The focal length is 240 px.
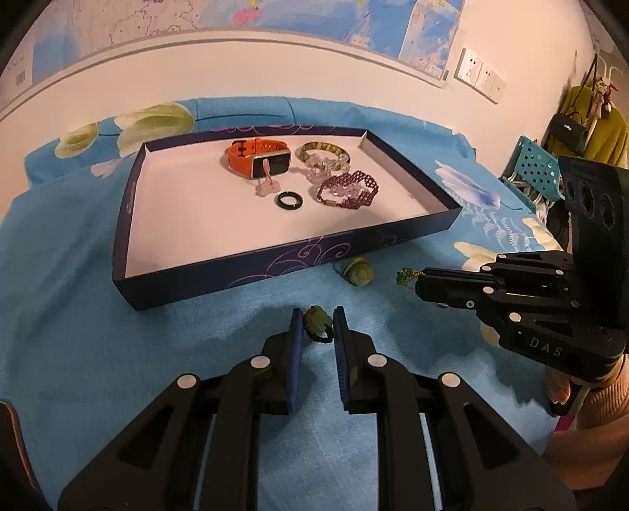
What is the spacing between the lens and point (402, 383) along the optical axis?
66mm

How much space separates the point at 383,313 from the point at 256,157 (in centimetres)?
17.0

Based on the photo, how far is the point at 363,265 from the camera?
0.166 m

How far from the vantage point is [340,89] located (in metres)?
0.347

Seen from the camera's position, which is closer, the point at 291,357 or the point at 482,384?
the point at 291,357

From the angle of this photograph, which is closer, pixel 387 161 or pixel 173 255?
pixel 173 255

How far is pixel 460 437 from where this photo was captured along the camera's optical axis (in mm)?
41

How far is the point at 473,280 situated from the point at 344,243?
0.088m

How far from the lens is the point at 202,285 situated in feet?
0.420

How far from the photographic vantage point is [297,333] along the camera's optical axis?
0.100 m

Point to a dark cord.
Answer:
[318,322]

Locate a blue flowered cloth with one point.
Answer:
(79, 334)

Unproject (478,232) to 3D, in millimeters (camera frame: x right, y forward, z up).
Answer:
(205, 256, 26)

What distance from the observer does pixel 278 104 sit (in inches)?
12.30

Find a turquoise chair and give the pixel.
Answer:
(539, 165)

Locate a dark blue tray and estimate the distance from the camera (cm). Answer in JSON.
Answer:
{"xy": [274, 267], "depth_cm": 14.7}

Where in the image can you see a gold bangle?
(320,151)

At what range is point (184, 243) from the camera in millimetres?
155

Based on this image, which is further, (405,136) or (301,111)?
(405,136)

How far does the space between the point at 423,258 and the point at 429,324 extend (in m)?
0.066

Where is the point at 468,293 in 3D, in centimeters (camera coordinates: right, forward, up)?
(9.3, 12.6, -2.4)

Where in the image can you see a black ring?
[289,200]

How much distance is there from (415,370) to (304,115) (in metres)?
0.363
